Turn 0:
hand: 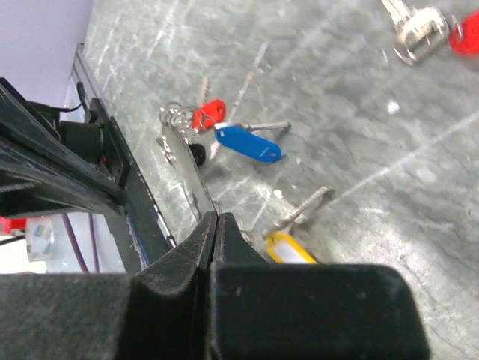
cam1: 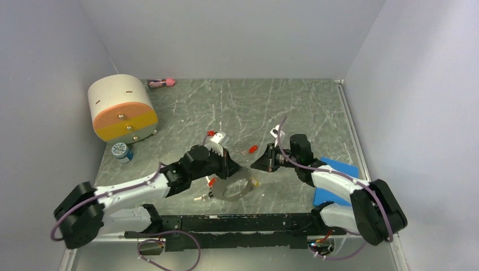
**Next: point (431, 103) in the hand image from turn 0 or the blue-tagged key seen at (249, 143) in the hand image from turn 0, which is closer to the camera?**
point (431, 103) in the hand image from turn 0

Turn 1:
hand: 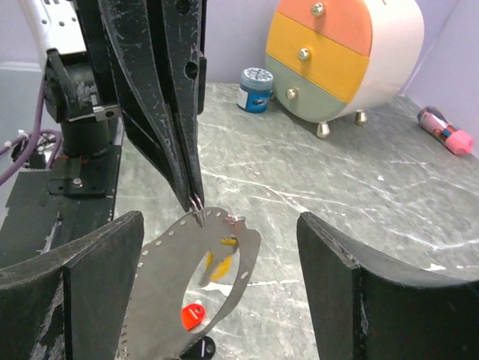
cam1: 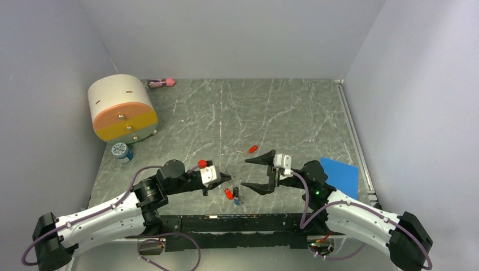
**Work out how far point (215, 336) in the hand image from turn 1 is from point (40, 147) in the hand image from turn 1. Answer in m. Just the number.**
0.367

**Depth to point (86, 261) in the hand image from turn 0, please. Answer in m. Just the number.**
0.567

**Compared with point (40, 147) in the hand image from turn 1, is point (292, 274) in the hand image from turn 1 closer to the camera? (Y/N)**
Y

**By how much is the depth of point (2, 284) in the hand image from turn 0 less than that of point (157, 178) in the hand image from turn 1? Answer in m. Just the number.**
0.442

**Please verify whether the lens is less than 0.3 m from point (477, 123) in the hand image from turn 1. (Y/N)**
N

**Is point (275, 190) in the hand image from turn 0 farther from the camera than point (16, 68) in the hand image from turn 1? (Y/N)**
N

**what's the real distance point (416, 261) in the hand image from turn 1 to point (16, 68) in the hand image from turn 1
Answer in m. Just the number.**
0.782

